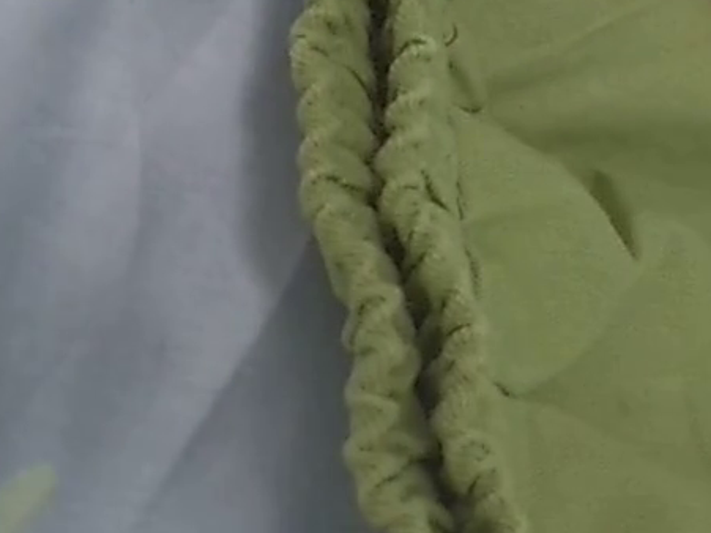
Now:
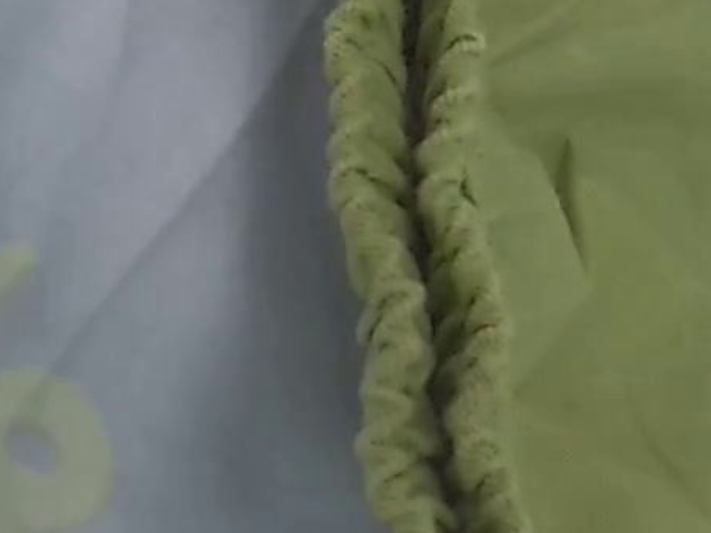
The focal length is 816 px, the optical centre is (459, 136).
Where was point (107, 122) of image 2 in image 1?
[131, 309]
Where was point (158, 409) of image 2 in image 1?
out of view
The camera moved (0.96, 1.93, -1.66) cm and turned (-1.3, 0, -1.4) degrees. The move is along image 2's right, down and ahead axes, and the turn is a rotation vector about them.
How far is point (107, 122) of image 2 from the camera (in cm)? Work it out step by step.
Same point in image 1: (131, 309)
Lens distortion: too large to triangulate
Estimated depth: about 10.8 cm
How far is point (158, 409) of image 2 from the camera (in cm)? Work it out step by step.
Same point in image 1: out of view, so can't triangulate
Estimated depth: about 10.3 cm
